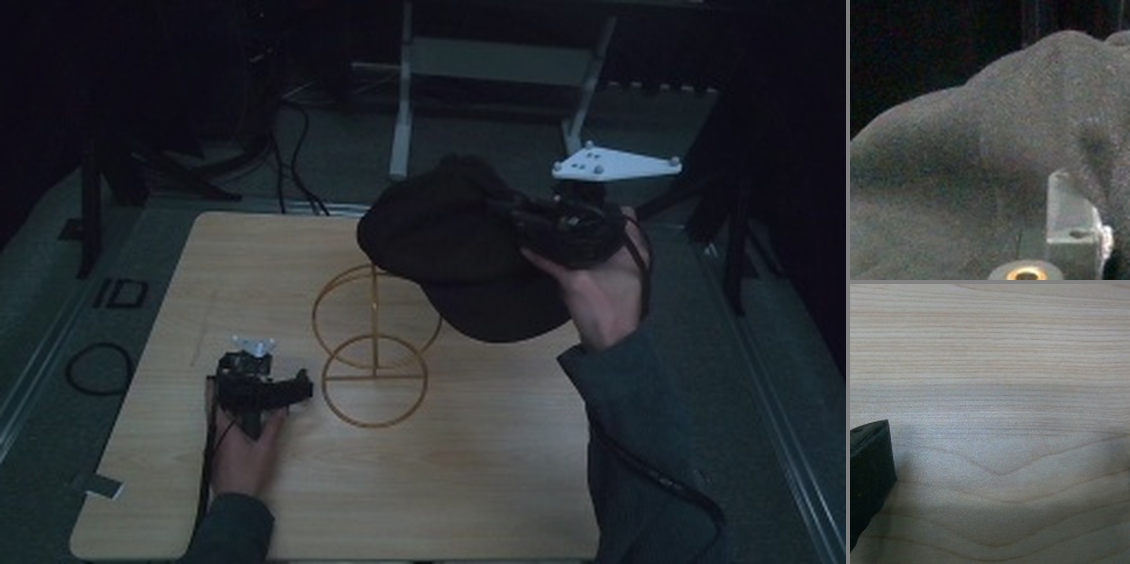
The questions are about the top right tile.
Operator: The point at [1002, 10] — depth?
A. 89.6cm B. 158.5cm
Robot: B.
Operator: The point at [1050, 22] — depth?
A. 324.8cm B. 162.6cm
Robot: B.
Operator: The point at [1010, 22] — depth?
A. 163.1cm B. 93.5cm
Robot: A.
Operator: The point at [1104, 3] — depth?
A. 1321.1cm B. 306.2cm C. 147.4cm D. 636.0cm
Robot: C.
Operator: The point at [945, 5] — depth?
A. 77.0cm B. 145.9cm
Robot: B.
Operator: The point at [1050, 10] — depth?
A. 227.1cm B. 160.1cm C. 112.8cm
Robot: B.
